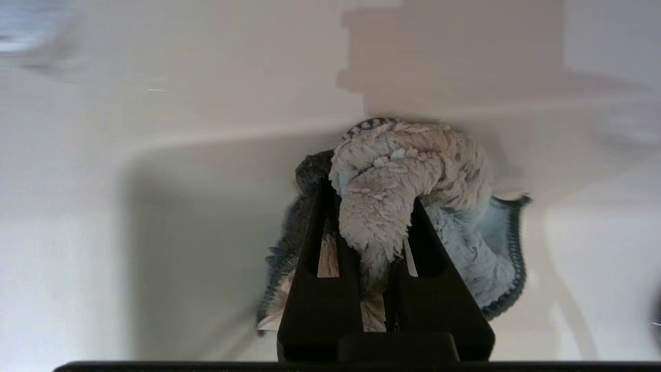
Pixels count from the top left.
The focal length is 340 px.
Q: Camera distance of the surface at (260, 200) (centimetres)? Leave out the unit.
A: 16.1
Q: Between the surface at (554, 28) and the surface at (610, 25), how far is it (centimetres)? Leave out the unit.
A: 1.8
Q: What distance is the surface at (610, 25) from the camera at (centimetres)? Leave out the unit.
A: 11.5
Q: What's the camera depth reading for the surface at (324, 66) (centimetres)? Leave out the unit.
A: 13.0
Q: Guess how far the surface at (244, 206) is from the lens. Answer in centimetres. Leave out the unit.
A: 15.7
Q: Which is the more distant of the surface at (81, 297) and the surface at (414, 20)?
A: surface at (81, 297)
